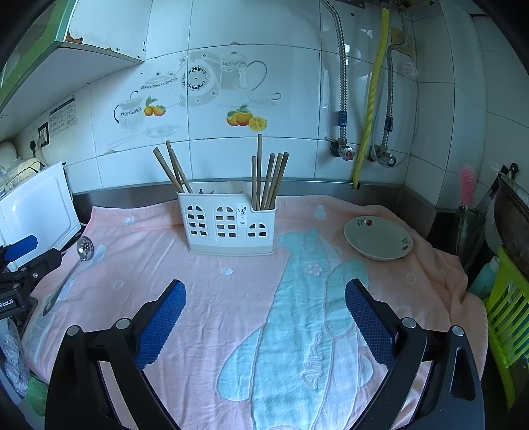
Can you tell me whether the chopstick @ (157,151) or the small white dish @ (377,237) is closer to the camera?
The chopstick
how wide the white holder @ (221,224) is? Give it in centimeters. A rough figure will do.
19 centimeters
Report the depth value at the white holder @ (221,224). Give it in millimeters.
394 millimeters
